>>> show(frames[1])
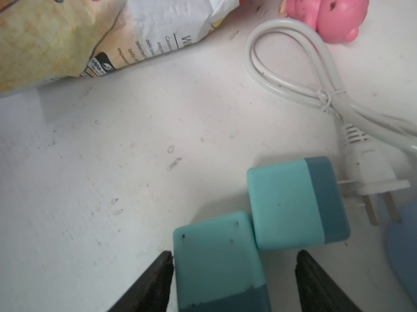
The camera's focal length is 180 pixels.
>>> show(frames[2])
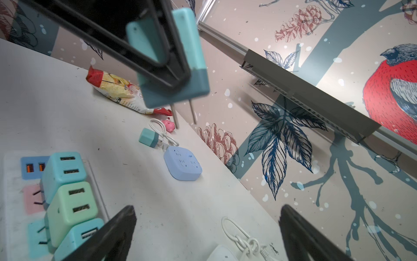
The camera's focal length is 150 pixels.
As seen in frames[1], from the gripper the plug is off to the right.
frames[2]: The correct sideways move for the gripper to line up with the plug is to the left.
